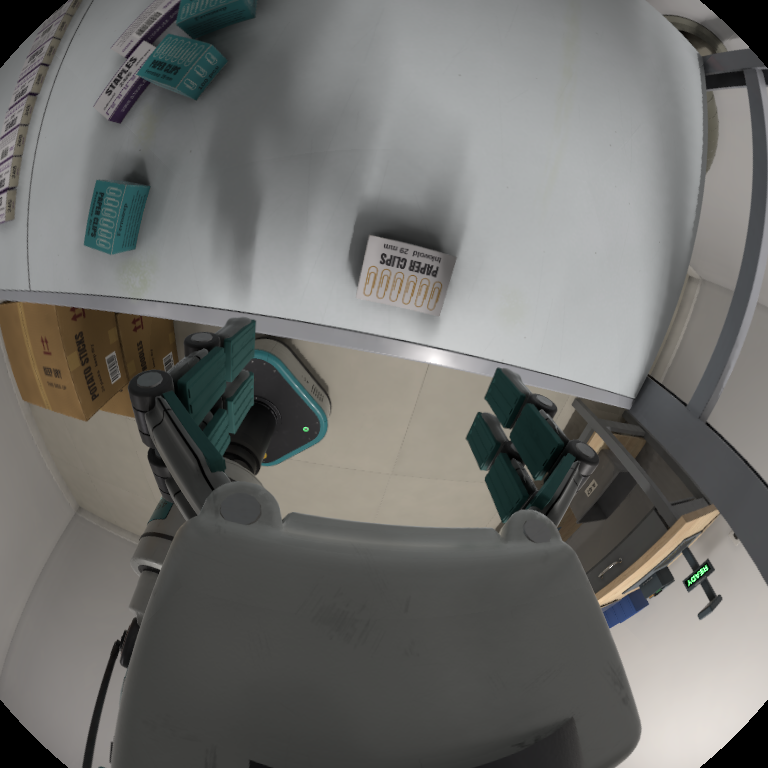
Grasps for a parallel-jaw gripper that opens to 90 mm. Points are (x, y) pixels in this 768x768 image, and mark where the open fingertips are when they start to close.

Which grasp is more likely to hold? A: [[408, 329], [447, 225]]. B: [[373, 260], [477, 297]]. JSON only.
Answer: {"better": "A", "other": "finger_hits_object"}

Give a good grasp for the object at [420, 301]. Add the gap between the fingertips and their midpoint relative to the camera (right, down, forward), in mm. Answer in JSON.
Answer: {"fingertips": [[391, 314], [414, 227]], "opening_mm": 61, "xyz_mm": [12, -73, 185]}

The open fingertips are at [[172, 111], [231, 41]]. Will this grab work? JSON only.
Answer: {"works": true}

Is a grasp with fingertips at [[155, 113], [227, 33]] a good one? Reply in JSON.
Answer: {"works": true}

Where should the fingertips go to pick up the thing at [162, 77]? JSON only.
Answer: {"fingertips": [[162, 102], [212, 39]]}

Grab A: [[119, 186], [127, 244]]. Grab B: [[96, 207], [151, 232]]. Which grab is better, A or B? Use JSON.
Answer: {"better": "B", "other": "too_narrow"}

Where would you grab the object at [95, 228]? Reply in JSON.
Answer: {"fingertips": [[116, 169], [132, 263]]}

